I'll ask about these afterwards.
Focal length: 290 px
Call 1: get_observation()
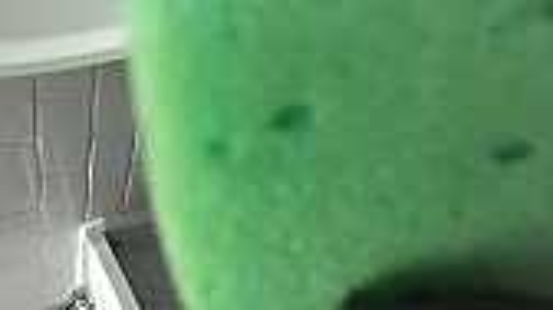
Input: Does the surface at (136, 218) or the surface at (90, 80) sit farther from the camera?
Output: The surface at (136, 218)
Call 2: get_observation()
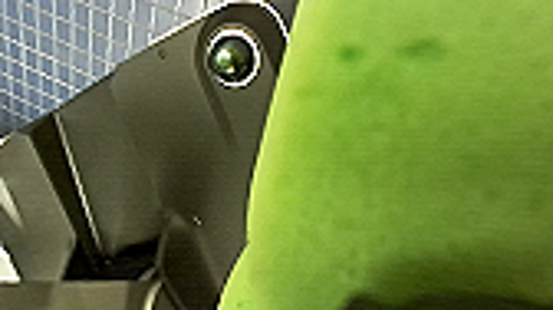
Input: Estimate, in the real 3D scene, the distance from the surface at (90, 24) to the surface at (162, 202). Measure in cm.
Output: 52.3 cm
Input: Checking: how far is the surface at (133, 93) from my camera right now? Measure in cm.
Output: 32.4 cm
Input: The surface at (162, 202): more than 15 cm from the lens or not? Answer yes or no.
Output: Yes
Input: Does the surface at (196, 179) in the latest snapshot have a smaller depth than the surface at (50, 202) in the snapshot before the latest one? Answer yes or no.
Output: Yes
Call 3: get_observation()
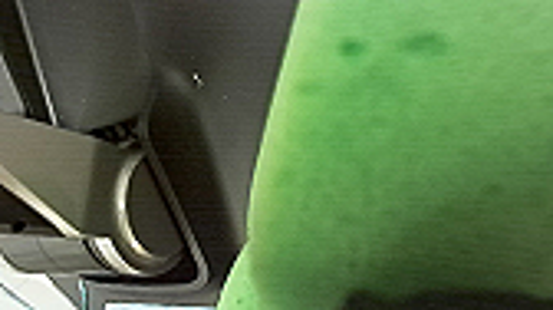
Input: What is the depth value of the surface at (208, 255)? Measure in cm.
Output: 29.6 cm
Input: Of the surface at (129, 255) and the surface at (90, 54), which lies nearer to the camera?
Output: The surface at (129, 255)
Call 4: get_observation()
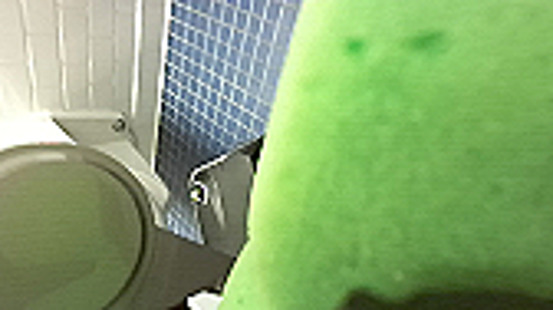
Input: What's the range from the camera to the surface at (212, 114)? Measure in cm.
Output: 101.5 cm
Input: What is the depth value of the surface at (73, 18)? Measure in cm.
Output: 83.2 cm
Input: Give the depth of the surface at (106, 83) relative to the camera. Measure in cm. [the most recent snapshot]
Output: 99.6 cm
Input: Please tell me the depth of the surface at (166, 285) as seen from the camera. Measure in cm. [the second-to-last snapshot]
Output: 32.0 cm
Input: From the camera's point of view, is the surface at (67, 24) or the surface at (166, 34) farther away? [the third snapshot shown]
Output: The surface at (67, 24)
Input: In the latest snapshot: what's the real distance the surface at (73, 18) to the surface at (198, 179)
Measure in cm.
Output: 63.4 cm
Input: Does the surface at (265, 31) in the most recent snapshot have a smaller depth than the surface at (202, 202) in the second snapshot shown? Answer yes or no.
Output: No
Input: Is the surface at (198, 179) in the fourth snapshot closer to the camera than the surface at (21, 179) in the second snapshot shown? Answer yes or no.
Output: No
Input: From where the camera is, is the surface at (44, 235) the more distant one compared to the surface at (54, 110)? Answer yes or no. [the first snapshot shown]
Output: Yes
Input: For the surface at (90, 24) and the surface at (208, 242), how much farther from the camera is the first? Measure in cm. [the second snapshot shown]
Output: 29.0 cm
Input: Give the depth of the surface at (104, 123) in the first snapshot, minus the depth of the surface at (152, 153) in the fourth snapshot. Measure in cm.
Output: -75.9 cm
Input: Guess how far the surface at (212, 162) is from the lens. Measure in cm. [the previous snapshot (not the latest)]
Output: 27.7 cm
